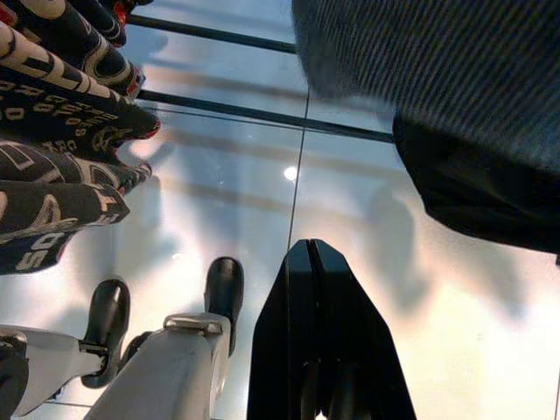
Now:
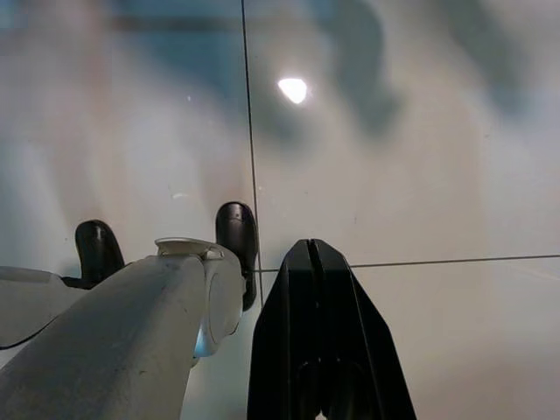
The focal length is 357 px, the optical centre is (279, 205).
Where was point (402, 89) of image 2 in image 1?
[422, 288]
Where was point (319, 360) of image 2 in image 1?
on the gripper
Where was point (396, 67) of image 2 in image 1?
[419, 269]
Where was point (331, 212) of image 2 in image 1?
hidden
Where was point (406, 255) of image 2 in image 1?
out of view
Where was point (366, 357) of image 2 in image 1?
on the gripper
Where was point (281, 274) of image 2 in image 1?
on the gripper
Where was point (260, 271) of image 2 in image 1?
out of view
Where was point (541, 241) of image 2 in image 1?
out of view
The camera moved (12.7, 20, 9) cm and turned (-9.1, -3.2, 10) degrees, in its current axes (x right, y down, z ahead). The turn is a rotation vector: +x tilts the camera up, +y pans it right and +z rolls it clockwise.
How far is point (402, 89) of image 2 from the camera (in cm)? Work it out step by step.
Same point in image 1: (422, 288)
Lens distortion: small
With the camera's turn undone = (422, 288) rotated by (9.1, 3.2, -10) degrees = (450, 204)
Parallax in y = 204 - 89 = 115 px
Pixels from centre = 204 - 205 = -1 px
Depth = (focal length * move down - pixels from centre * move ahead) / parallax = (357 * 20 - (-1) * 9) / 115 = (7140 - (-9)) / 115 = 7149 / 115 = 62.2 cm
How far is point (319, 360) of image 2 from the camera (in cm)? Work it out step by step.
Same point in image 1: it moves with the camera, so can't triangulate
Depth by eye: about 6.8 cm
